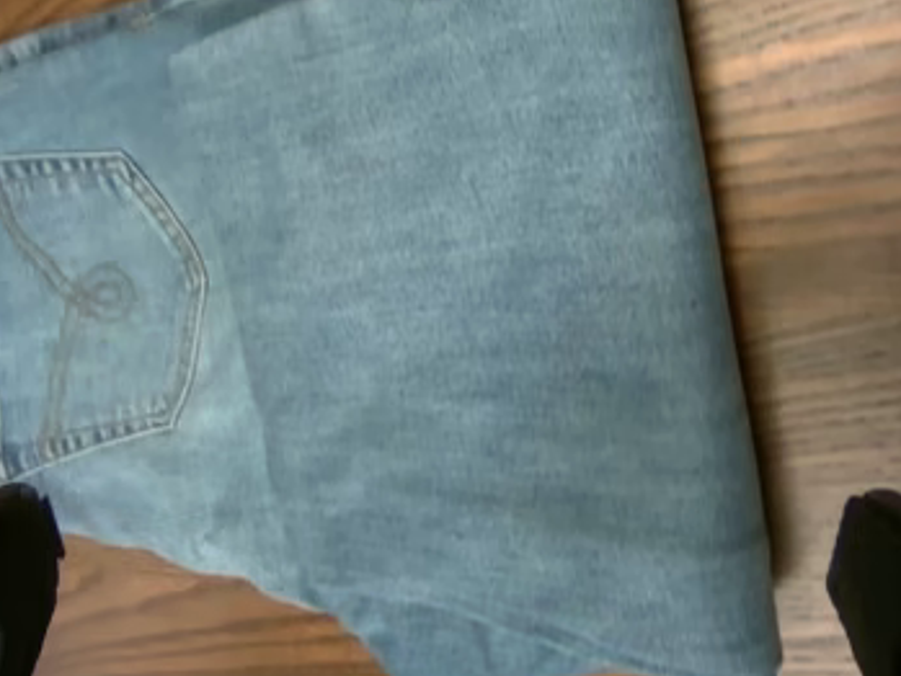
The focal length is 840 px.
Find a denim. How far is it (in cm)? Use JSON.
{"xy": [293, 215], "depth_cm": 27.4}
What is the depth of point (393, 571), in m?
0.28
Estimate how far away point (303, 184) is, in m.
0.27
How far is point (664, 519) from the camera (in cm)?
22.6
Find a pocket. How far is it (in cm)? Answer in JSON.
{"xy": [70, 256], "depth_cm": 34.8}
